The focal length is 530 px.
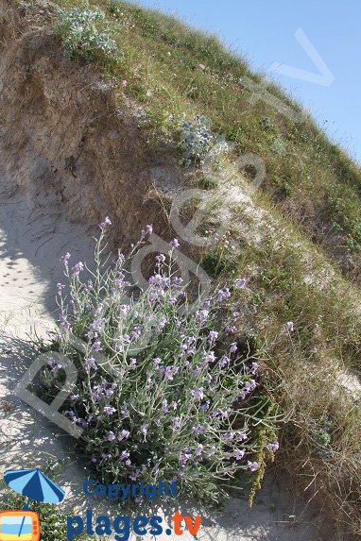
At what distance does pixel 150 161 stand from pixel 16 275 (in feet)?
6.85

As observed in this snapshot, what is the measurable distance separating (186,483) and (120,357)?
3.49ft

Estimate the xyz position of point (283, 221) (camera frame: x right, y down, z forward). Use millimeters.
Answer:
(1377, -654, 7012)

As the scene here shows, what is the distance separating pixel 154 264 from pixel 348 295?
2.29 m

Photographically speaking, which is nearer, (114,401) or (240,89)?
(114,401)

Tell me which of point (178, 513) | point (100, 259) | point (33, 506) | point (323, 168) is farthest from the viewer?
point (323, 168)

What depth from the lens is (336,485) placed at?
440 cm

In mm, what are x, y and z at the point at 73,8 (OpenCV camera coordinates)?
(-1593, -3903, 7828)

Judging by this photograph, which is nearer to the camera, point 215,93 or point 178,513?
point 178,513

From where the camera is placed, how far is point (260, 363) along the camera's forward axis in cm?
484

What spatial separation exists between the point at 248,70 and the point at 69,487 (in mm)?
10571

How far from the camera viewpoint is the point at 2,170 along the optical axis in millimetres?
7472

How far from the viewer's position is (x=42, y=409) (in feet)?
13.6

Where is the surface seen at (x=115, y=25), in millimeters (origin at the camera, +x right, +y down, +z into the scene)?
(-1003, -3809, 8166)

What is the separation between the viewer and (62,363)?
4.26m

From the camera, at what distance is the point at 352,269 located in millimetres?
8053

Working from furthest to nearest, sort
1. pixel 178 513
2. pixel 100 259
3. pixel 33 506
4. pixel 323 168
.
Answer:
pixel 323 168 > pixel 100 259 > pixel 178 513 > pixel 33 506

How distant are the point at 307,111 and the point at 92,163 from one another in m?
6.32

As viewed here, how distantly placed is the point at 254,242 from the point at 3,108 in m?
4.48

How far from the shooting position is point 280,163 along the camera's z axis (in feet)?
28.9

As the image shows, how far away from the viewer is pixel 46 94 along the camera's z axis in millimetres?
7324

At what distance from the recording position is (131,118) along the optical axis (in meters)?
6.65

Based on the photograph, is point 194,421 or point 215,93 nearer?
point 194,421
